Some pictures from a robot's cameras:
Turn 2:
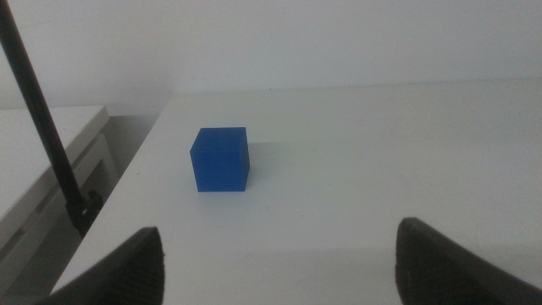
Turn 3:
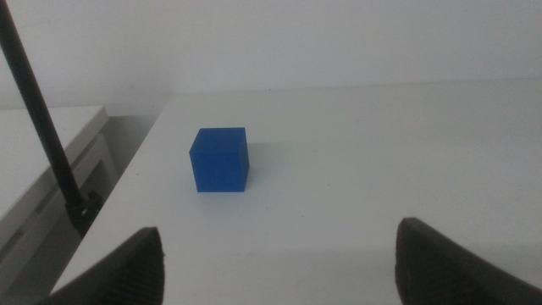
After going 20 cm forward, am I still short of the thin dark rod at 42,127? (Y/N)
Y

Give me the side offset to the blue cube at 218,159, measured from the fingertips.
5.4 cm to the left

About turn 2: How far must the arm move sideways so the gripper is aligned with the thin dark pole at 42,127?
24.8 cm to the left

